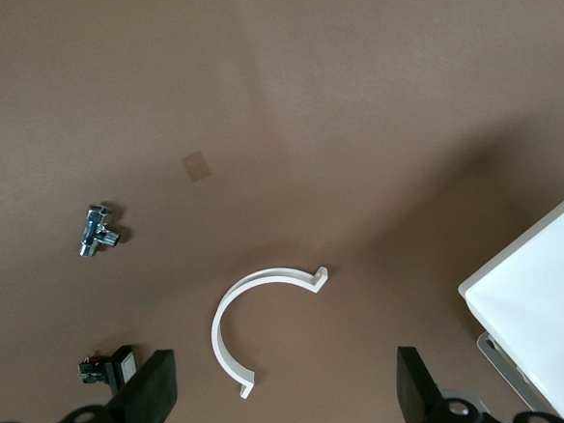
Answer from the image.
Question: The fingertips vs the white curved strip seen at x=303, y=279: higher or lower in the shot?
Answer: lower

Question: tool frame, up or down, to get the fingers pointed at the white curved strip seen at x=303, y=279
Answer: down

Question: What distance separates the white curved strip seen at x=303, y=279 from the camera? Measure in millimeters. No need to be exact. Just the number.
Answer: 449

